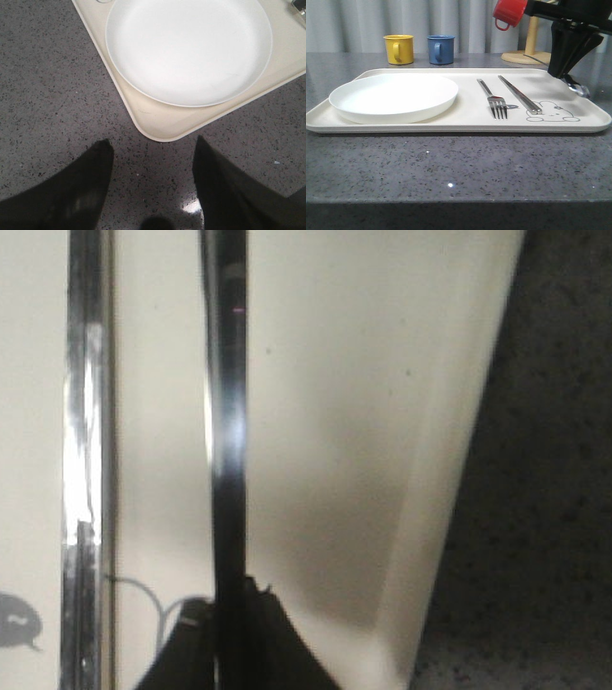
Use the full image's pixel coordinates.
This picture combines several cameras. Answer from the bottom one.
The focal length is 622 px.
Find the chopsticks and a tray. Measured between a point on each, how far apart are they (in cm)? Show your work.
Chopsticks: pixel (84, 437), depth ≈ 16.2 cm
Tray: pixel (352, 375), depth ≈ 14.4 cm
Offset in the image plane ≈ 6.7 cm
Depth offset = 16.2 − 14.4 = 1.8 cm
Distance = √(offset in the image plane² + depth offset²) = √(6.7² + 1.8²) = 6.9 cm
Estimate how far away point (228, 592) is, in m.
0.111
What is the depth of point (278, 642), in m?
0.093
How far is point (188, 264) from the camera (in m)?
0.148
